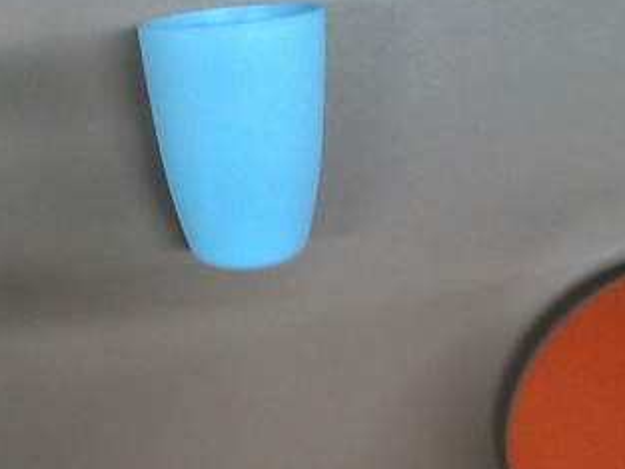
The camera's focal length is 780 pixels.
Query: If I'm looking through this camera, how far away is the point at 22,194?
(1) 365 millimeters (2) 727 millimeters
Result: 1
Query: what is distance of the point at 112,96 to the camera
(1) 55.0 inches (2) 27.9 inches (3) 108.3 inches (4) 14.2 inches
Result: 4
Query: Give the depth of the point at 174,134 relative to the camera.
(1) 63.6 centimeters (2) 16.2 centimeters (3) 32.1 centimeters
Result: 3
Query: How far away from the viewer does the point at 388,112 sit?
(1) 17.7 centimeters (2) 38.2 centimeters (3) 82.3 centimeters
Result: 2
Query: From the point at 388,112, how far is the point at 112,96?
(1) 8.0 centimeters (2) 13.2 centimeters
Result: 2
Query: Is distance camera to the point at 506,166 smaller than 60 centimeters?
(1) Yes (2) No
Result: 1
